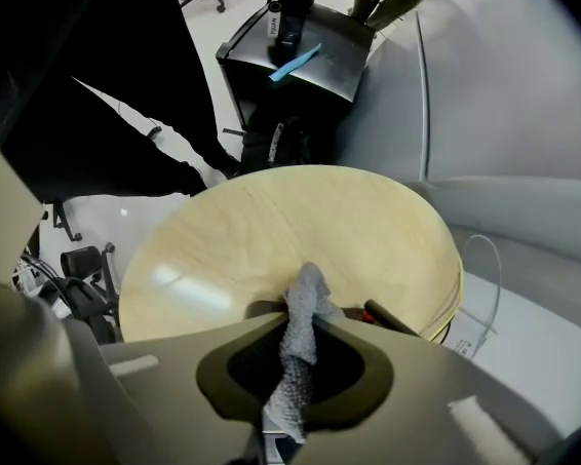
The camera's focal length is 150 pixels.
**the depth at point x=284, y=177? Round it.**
about 12 cm

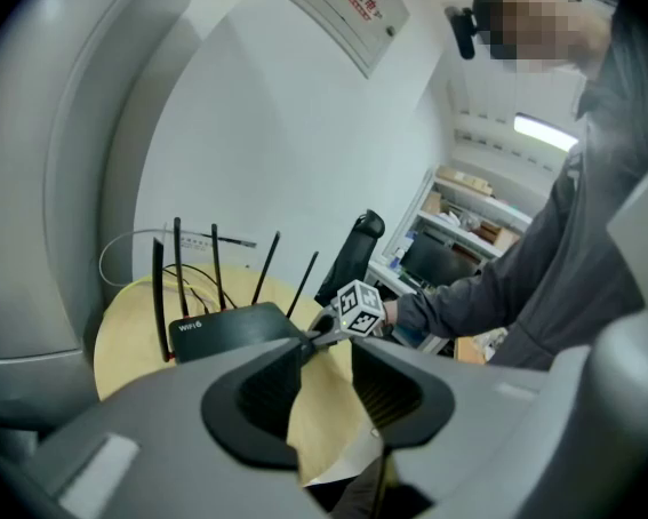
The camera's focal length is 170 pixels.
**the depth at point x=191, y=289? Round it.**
about 36 cm

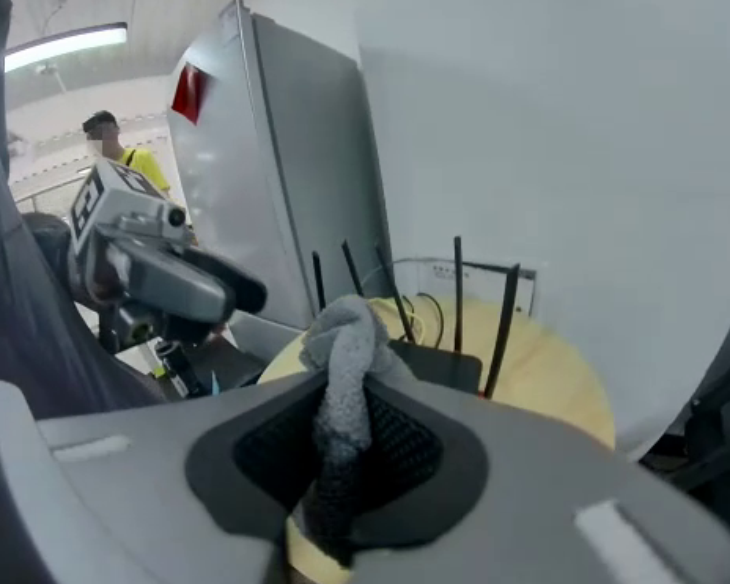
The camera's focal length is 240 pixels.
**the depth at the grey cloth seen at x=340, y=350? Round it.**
about 11 cm

